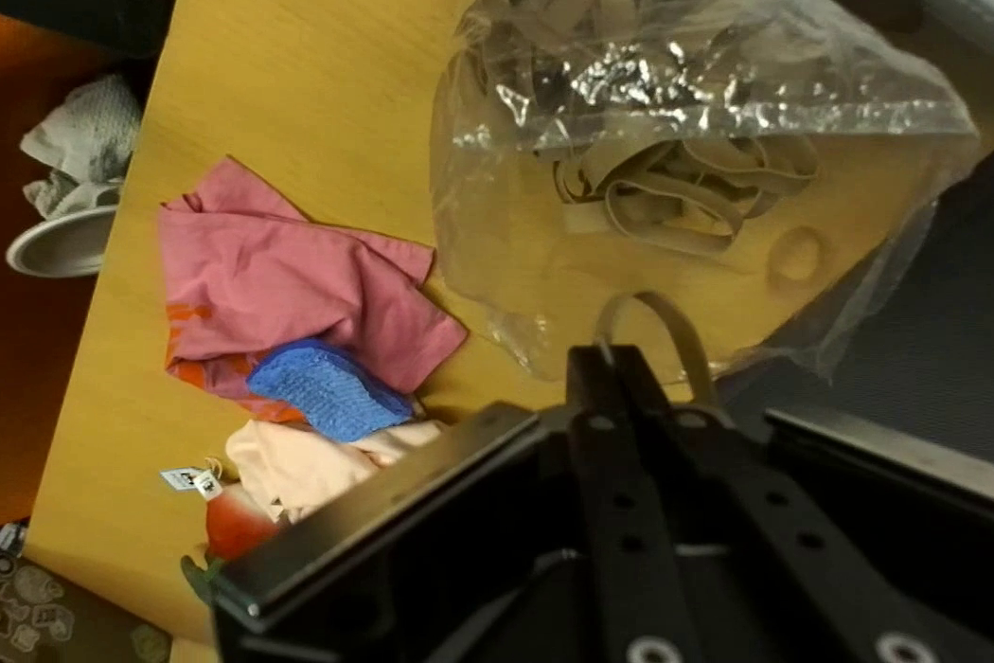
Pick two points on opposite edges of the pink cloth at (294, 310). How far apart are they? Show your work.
Actual size ≈ 21.2 cm
Opposite edges: (162, 250), (431, 372)
Size in pixels = √((431 − 162)² + (372 − 250)²) = 295 px
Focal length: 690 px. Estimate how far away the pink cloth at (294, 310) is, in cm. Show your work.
Depth = focal length × actual size / size in pixels = 690 × 21.2 / 295 = 49.6 cm
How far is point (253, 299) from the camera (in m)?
0.48
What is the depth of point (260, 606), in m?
0.08
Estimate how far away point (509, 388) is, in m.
0.58
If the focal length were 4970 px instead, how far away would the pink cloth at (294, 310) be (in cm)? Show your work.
Depth = focal length × actual size / size in pixels = 4970 × 21.2 / 295 = 357.2 cm
